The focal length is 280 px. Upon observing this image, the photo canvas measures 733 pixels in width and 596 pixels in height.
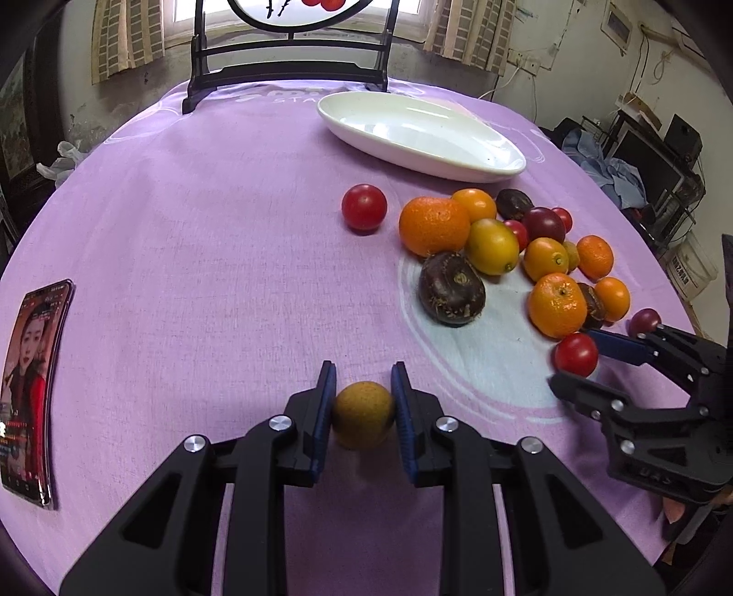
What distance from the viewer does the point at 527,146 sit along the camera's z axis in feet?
1.27

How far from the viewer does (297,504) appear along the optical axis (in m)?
0.09

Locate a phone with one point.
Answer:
[28, 376]

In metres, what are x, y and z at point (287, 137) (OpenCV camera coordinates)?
(-0.081, -0.178, 0.261)

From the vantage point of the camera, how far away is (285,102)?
33.1 centimetres

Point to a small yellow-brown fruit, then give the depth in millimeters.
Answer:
[363, 414], 98 millimeters

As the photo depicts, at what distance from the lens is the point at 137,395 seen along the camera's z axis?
101mm

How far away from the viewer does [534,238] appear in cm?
19.4

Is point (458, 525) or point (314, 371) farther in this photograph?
point (314, 371)

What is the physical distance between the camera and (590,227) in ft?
0.89

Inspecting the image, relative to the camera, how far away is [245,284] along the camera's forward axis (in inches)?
5.82

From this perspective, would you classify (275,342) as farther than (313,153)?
No

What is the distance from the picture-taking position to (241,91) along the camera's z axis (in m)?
0.38

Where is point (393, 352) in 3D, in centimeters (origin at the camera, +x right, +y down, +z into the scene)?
(1.6, 2.5, 13.9)

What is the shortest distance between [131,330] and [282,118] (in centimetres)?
30.6

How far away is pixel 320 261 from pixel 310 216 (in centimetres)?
4.3

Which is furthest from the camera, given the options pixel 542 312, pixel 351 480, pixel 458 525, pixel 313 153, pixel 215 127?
pixel 215 127

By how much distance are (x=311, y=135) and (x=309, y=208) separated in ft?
0.47

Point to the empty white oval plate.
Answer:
(458, 156)

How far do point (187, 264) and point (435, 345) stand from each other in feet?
0.51

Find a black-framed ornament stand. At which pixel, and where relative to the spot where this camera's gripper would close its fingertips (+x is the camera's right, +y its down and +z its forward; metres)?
(284, 74), offset (-0.140, -0.446, 0.241)
